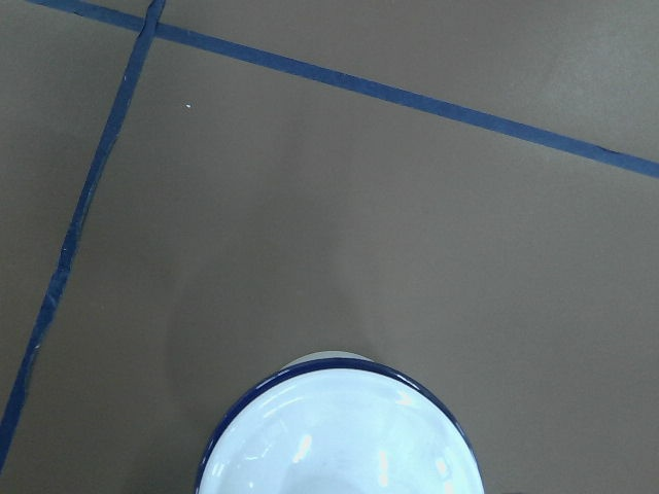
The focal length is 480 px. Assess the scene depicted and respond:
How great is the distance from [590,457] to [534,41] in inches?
10.22

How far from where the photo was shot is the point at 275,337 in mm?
285

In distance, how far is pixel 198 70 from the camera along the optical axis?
302mm

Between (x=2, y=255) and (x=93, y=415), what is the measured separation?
4.35 inches

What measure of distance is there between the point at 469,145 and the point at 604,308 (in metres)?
0.129

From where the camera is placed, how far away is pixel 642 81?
1.004ft

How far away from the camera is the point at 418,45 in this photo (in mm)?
306

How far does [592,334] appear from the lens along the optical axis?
28.8cm

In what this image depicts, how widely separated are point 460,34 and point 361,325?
0.197m

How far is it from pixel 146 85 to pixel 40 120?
69 mm

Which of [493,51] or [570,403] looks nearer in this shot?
[570,403]

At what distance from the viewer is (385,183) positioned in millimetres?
296

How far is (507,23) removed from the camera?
30.9 cm

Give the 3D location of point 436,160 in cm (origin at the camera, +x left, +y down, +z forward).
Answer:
(-6.6, -5.6, 29.8)

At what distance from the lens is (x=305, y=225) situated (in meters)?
0.293

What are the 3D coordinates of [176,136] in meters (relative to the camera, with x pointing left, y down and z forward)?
(0.095, -0.070, 0.297)

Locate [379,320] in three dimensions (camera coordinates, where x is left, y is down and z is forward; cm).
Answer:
(-3.0, 4.3, 28.7)

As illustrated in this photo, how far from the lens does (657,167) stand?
0.300 m

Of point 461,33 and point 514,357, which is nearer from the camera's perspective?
point 514,357

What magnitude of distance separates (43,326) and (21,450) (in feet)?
0.235

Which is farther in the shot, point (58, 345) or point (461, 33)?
point (461, 33)
